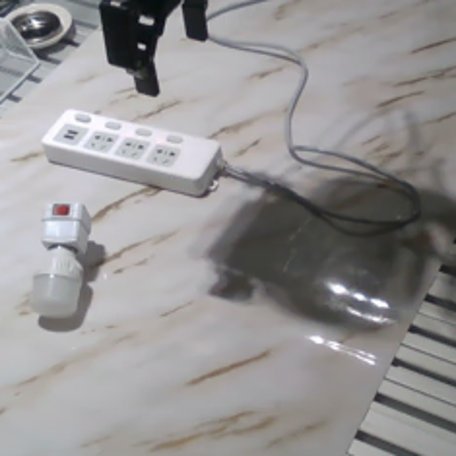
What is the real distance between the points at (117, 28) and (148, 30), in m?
0.031
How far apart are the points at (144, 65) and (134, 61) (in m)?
0.027
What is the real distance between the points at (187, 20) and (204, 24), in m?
0.018
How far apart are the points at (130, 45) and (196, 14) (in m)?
0.118
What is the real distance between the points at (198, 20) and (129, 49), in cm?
12.2
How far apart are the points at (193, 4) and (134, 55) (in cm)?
11.3
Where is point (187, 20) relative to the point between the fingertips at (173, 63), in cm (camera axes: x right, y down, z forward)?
1.1, -4.3, 1.2
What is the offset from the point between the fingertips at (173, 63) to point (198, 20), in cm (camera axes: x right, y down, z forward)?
2.3, -4.2, 0.5
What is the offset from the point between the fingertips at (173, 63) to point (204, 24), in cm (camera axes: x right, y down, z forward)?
2.9, -3.9, 0.8
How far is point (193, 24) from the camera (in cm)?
85.6
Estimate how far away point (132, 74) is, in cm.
79.4
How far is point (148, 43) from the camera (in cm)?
77.2
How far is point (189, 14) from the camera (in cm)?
85.0
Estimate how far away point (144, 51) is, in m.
0.773
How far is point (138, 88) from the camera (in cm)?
80.4
